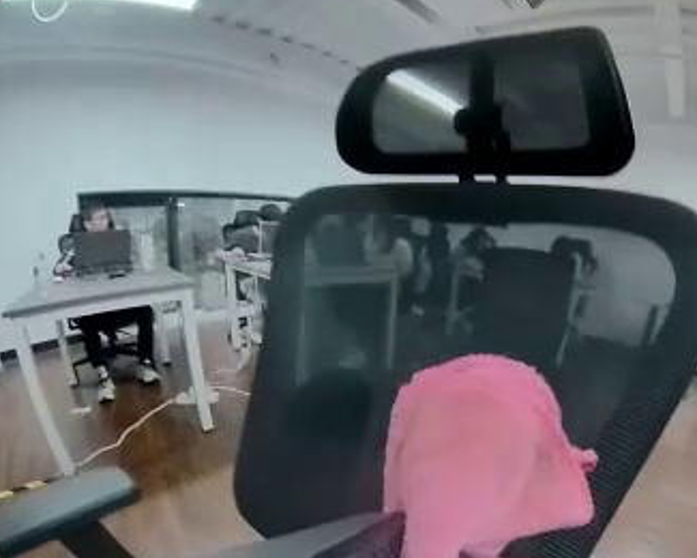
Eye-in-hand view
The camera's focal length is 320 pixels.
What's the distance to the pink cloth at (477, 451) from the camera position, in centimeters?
approximately 8.4 cm
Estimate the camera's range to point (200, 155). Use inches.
approximately 127.1 in
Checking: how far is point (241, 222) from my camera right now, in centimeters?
approximately 303.7 cm
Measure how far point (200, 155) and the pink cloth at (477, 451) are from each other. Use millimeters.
approximately 3716 mm
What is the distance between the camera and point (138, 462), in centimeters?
approximately 125.3 cm
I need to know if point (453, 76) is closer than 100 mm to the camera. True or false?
false
